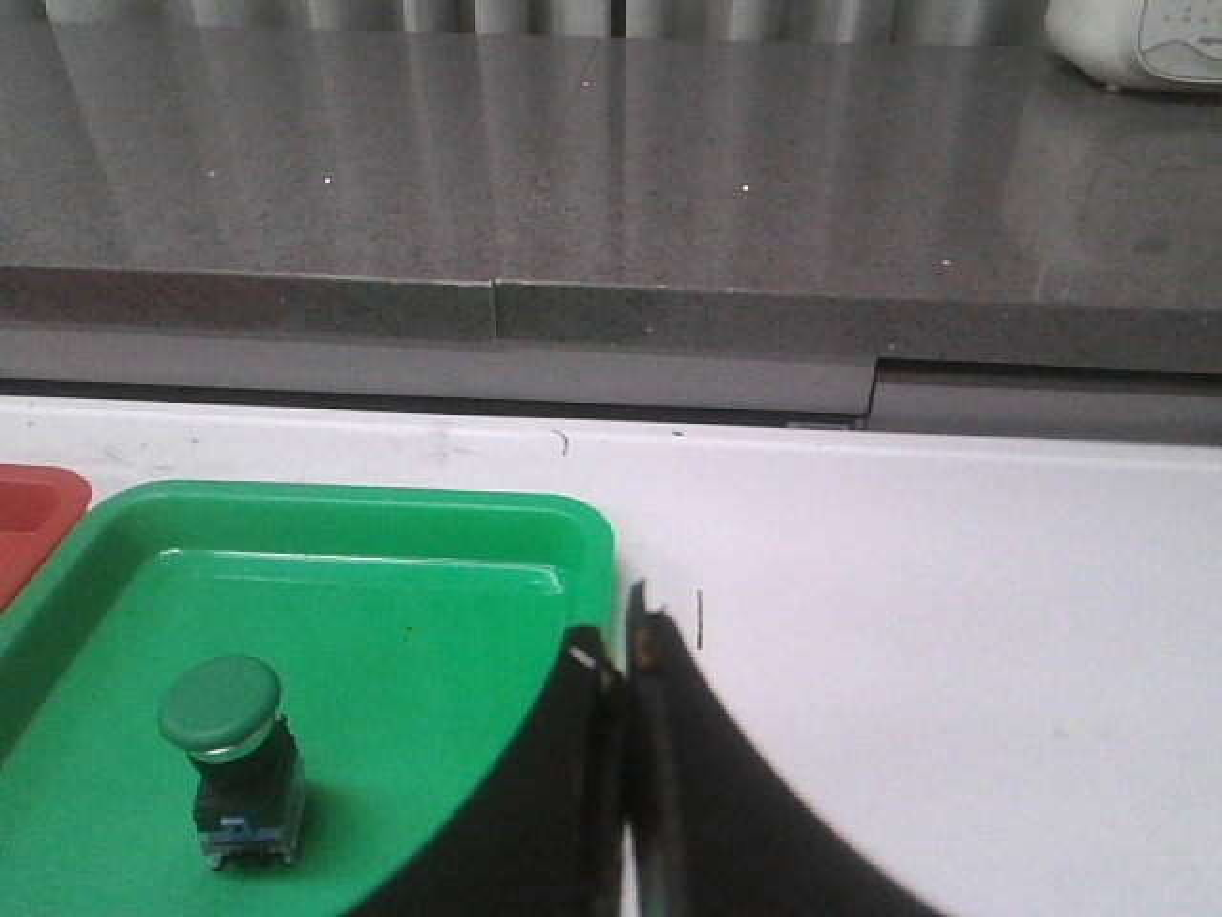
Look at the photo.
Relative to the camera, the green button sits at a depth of 0.309 m.
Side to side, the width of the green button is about 0.036 m.
